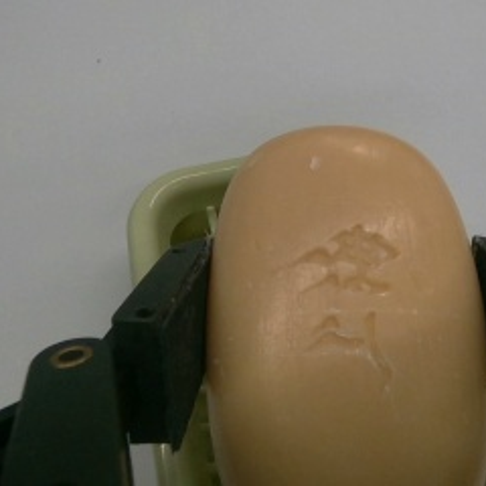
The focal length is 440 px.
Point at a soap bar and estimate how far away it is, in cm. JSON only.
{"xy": [347, 357], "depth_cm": 7.3}
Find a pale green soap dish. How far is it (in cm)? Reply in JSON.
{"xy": [175, 209], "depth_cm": 13.4}
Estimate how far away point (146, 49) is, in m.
0.207
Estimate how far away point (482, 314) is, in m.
0.087
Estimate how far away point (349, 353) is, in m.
0.073
